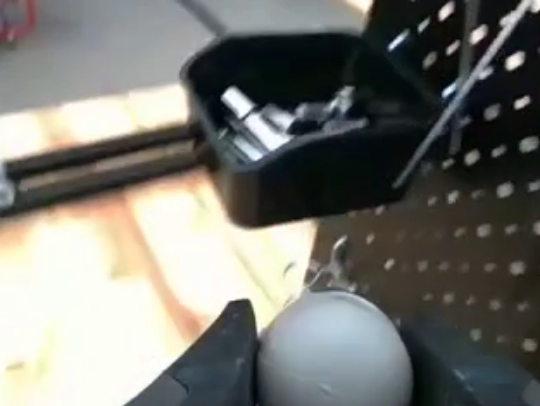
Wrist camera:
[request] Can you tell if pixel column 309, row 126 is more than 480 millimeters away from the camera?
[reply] No
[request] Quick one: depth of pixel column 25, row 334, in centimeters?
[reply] About 46.4 centimeters
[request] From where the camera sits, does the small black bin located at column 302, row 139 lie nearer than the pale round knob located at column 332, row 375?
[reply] No
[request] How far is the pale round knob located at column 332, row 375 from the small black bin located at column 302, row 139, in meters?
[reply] About 0.159 meters
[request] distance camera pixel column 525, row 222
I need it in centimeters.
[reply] About 23.3 centimeters
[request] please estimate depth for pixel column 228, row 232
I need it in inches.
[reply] About 22.8 inches
